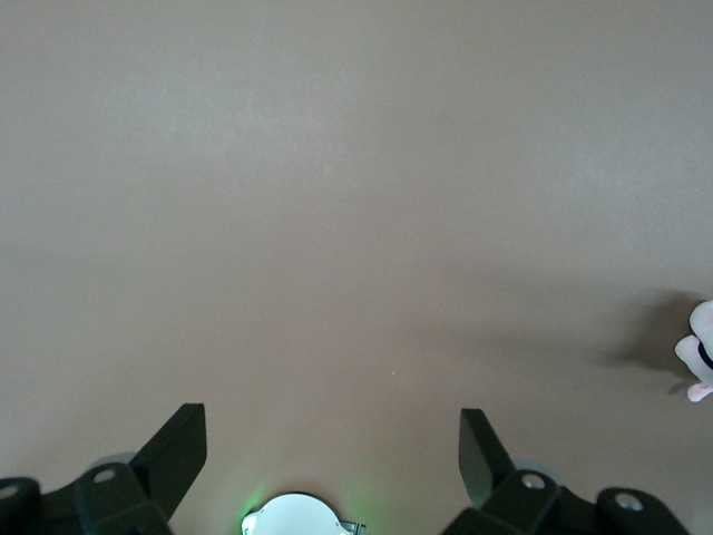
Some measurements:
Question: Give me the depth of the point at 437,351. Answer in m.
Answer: About 0.653 meters.

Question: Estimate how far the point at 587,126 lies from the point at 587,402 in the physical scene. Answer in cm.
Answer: About 40.3 centimeters.

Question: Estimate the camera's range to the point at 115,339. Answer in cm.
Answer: About 69.1 centimeters.

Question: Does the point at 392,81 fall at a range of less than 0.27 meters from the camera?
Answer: No.

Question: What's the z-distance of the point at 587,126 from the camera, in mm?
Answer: About 582 millimeters.

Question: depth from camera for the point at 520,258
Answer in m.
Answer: About 0.620 meters.

